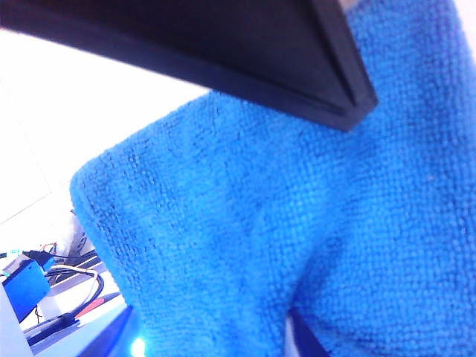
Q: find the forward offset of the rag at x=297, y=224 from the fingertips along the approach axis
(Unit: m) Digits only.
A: 0.013
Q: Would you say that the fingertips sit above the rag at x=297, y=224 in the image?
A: no
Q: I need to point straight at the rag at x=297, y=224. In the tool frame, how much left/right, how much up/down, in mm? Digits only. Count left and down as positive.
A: [-24, -20]
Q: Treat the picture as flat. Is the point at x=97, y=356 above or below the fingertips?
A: below
